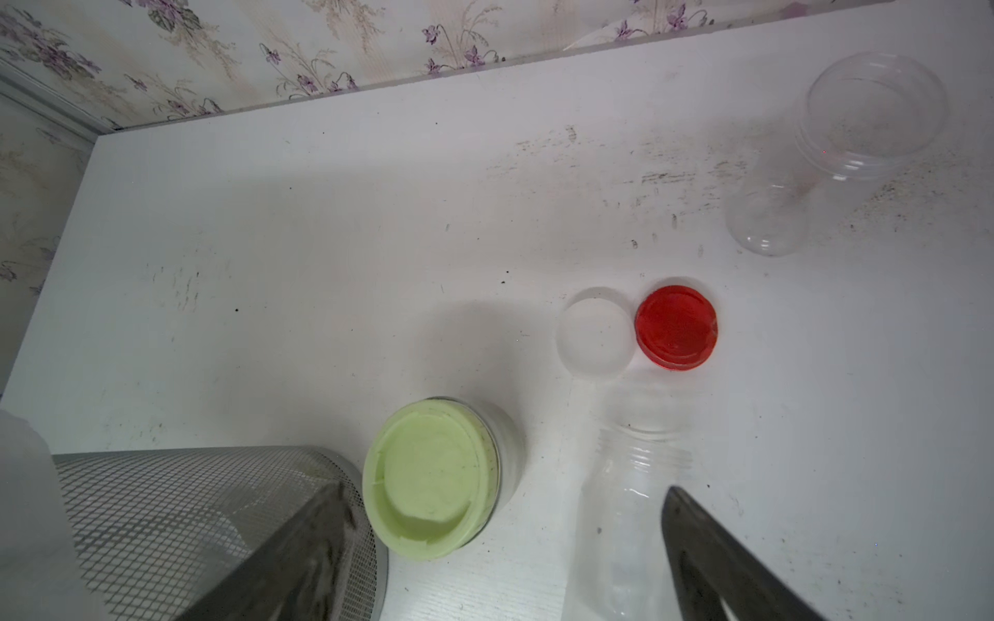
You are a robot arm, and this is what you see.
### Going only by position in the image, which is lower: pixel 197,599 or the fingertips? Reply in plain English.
In the image, pixel 197,599 appears lower than the fingertips.

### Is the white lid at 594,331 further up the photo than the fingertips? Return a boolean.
True.

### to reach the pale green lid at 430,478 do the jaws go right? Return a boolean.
false

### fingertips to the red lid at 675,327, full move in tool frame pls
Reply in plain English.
The fingertips will meet the red lid at 675,327 after a gripper-frame move of 139 millimetres right, 51 millimetres down and 183 millimetres forward.

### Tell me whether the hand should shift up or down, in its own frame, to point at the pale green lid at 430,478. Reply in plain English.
For pointing at the pale green lid at 430,478, the required vertical shift in the gripper frame is down.

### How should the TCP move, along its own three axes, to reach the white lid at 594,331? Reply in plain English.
In the gripper's own frame, the offset from the fingertips to the white lid at 594,331 is 78 millimetres right, 62 millimetres down and 196 millimetres forward.

